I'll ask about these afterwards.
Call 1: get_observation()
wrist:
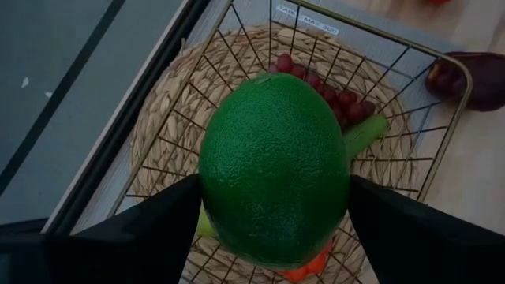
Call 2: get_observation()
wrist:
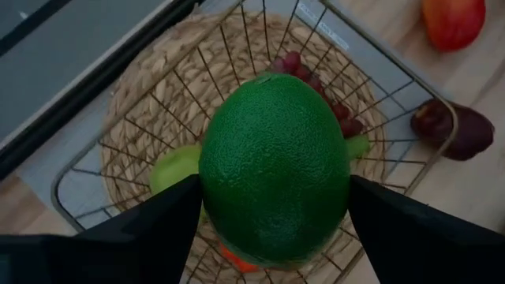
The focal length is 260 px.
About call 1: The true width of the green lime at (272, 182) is six centimetres.
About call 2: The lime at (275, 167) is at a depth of nine centimetres.
